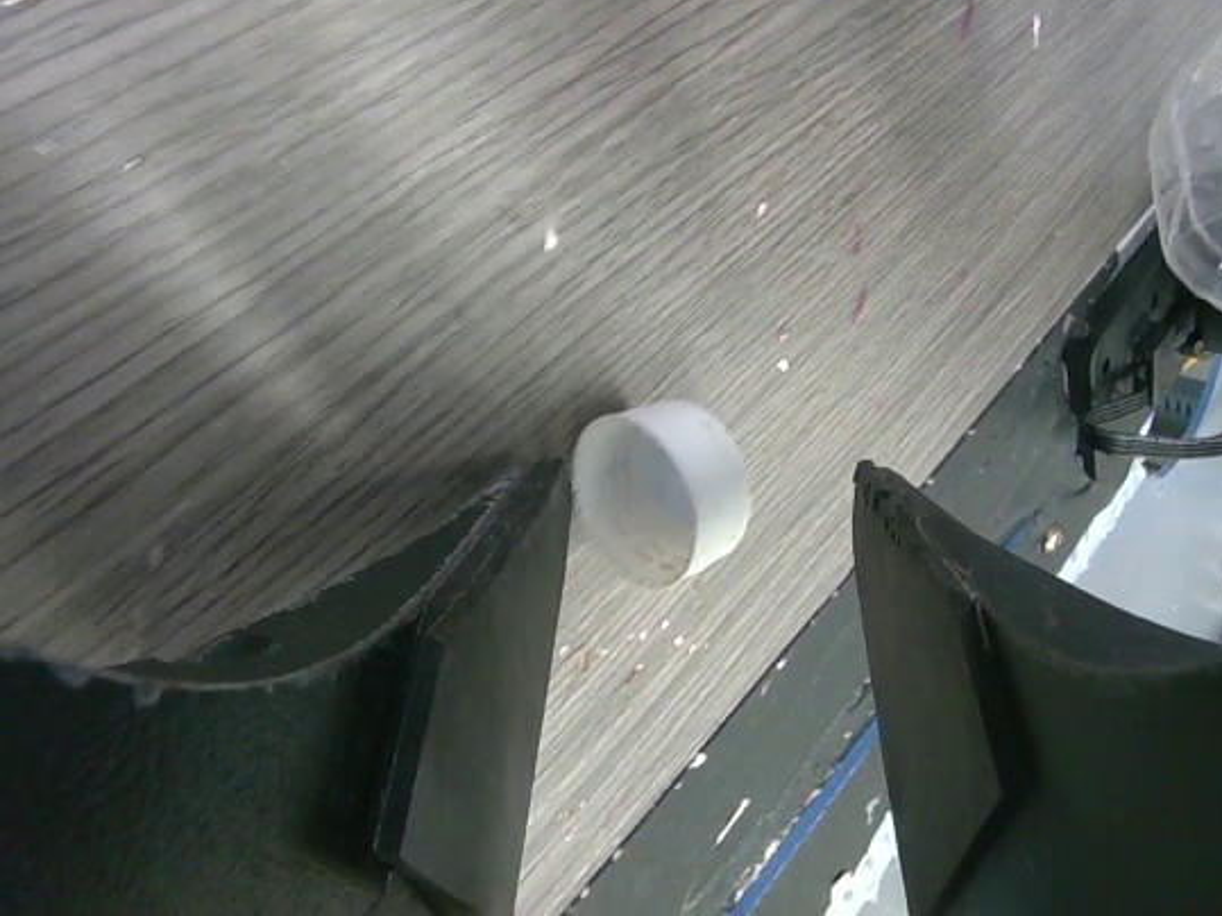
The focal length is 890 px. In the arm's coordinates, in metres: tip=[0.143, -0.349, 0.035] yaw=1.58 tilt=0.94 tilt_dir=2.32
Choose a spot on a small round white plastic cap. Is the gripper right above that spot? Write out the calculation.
Small round white plastic cap: at (663, 497)
Where the gripper would land: (707, 485)
Offset right in the image ~ -0.007 m
Offset up in the image ~ 0.000 m
Image right, in the arm's axes = (cos(yaw), sin(yaw)) = (cos(1.58), sin(1.58)) = (-0.009, 1.000)
Image up, in the arm's axes = (-sin(yaw), cos(yaw)) = (-1.000, -0.009)
Move = offset right * image right + offset up * image up = -0.007 * (-0.009, 1.000) + 0.000 * (-1.000, -0.009) = (0.000, -0.007) m
New position = tip + move = (0.143, -0.349) + (0.000, -0.007) = (0.143, -0.356) m
Length of the move = sqrt(0.000**2 + (-0.007)**2) = 0.007 m
Lined up (within 0.02 m)? 0.007 < 0.02, so yes
